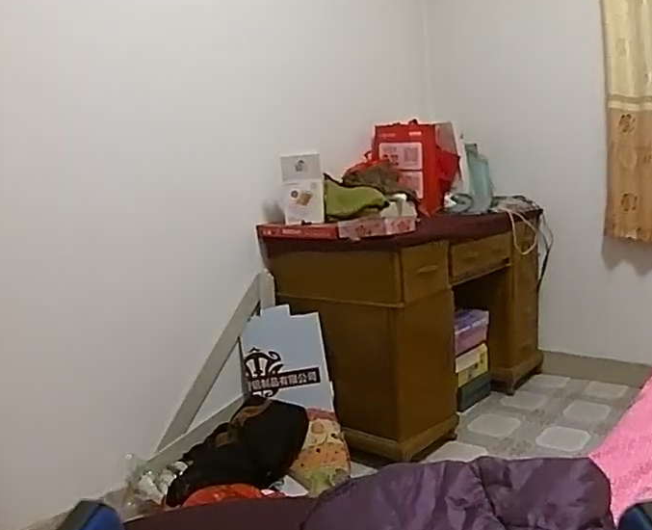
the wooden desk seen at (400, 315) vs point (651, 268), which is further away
point (651, 268)

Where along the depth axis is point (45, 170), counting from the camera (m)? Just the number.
1.46

